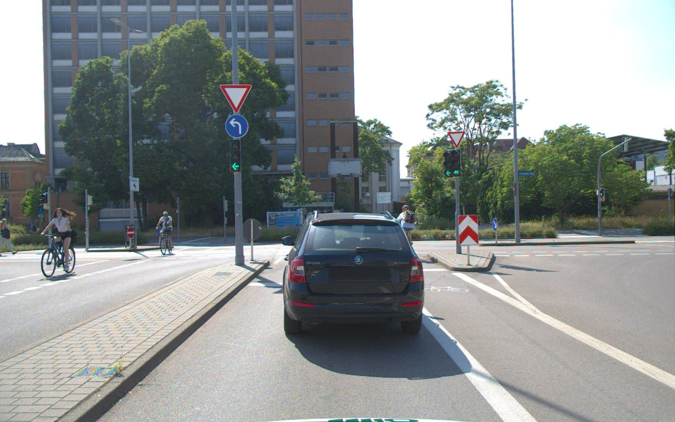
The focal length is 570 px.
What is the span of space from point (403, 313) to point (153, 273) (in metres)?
10.3

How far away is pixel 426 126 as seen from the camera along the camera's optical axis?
69331 mm

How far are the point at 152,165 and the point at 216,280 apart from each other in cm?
4112

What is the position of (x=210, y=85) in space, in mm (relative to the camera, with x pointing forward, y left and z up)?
(53784, 12553, 10989)

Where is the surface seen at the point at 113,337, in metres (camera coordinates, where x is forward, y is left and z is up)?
(6.42, 2.60, -1.40)

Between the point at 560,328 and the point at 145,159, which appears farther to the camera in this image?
the point at 145,159

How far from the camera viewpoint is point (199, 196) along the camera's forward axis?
51.9 m

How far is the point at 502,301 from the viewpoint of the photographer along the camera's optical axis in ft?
31.2

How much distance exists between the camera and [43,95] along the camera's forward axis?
3096 inches

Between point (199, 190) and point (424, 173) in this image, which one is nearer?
point (199, 190)

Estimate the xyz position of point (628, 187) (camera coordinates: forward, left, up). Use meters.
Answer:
(46.13, -23.17, 1.51)

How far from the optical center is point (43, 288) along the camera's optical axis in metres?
12.4

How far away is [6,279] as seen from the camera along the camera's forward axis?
49.0 feet

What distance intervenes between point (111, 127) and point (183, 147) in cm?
653

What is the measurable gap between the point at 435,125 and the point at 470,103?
21.6 ft

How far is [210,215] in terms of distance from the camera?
57.9m

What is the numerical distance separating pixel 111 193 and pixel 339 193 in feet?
79.3

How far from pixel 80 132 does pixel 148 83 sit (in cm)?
906

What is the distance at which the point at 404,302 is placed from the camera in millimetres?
6262

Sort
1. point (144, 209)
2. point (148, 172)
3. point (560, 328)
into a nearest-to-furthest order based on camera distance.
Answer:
1. point (560, 328)
2. point (148, 172)
3. point (144, 209)

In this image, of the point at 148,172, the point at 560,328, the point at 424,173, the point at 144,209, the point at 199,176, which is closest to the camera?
the point at 560,328

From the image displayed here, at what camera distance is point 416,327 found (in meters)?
6.93

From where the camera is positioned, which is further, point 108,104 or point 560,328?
point 108,104
